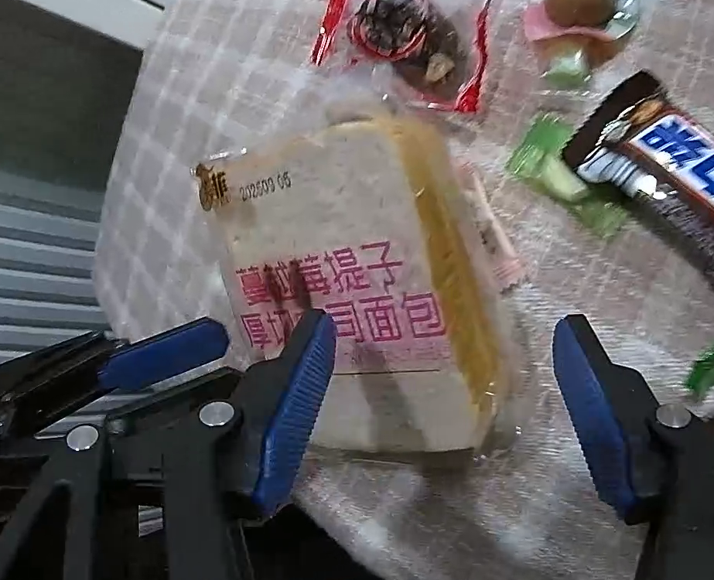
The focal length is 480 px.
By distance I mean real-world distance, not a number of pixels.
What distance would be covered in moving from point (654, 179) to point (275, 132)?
0.581 feet

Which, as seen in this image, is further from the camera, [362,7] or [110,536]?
[362,7]

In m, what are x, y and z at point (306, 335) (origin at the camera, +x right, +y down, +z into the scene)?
(-0.012, 0.011, 0.110)

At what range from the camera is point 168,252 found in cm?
28.9

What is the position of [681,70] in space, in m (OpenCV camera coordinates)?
(0.104, -0.068, 0.115)

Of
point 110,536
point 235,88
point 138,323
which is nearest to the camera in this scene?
point 110,536

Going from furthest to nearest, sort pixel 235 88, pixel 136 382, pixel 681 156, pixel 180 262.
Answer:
pixel 180 262
pixel 235 88
pixel 136 382
pixel 681 156

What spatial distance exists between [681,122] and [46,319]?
660mm

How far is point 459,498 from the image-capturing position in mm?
163

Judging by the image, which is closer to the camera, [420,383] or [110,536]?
[110,536]

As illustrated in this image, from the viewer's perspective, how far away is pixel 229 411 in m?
0.09

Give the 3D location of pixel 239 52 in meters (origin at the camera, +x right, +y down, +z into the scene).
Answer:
(-0.076, -0.138, 0.256)

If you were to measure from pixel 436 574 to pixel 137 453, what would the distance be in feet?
0.47

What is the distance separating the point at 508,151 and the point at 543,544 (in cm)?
14.2

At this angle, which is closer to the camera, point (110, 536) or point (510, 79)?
point (110, 536)

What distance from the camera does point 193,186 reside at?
273 mm

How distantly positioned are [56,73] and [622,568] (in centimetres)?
59.0

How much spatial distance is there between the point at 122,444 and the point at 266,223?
3.15 inches

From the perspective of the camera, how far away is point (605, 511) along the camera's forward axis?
13.0 centimetres

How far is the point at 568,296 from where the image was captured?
0.14 metres

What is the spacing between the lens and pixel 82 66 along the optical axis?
0.42 m

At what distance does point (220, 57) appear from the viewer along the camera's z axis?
0.882 ft

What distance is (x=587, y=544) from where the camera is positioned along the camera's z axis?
0.13 metres
